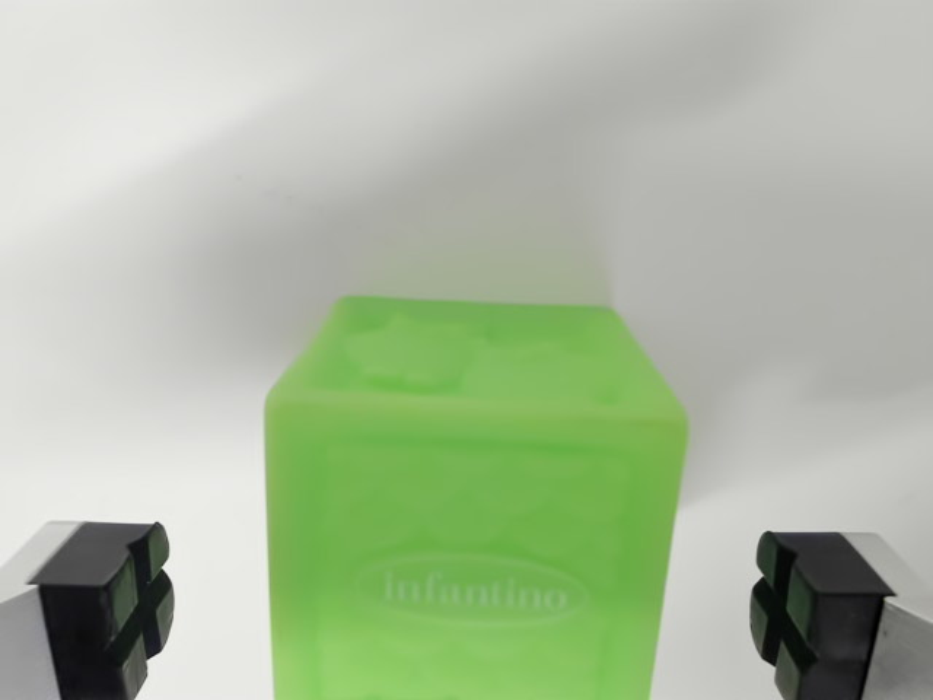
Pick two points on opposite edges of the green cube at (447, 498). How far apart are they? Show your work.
Real size ~ 5.2 cm
Opposite edges: (268, 498), (675, 498)
Apparent size = 675 - 268 = 407 px
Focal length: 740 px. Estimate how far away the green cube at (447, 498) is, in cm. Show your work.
Depth = focal length * real size / apparent size = 740 * 5.2 / 407 = 9.5 cm
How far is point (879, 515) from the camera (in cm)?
15.2
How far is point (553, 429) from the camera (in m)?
0.093
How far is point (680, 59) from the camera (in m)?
0.127
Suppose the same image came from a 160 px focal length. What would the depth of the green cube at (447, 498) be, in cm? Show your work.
Depth = focal length * real size / apparent size = 160 * 5.2 / 407 = 2.0 cm
